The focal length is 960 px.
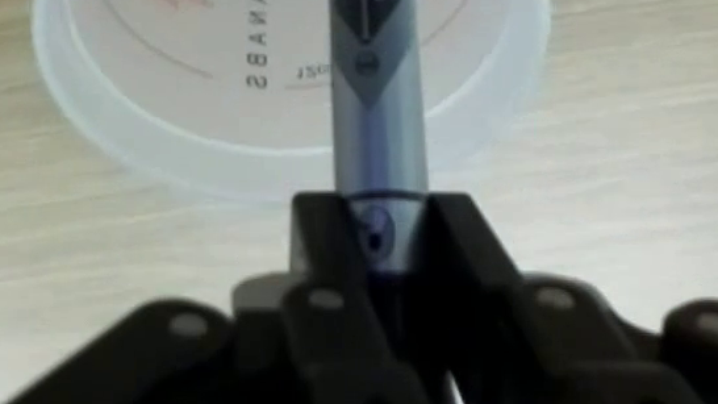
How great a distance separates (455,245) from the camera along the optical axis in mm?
150

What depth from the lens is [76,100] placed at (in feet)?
0.57

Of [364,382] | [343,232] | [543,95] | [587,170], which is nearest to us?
[364,382]

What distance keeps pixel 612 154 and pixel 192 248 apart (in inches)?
6.72

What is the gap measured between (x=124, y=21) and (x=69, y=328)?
11.90 inches

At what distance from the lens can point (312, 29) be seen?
0.22 m

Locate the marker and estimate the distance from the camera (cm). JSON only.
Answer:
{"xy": [376, 32], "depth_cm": 16.5}

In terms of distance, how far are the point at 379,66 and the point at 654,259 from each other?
0.984 ft

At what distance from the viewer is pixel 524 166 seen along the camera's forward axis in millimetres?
377

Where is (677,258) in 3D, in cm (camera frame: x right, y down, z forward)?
(13.2, 2.3, 43.5)

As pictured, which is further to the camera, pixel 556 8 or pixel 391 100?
pixel 556 8

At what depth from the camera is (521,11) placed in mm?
179

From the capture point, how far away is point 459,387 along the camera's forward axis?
146mm

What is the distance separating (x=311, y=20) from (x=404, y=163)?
0.07 meters

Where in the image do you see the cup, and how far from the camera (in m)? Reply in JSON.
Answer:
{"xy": [186, 32], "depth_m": 0.205}

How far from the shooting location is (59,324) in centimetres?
45.5

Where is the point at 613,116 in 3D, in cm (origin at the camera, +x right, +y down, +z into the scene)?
(8.7, -3.1, 35.6)

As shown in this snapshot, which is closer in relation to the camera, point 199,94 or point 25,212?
point 199,94

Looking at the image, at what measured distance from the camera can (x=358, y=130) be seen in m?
0.16
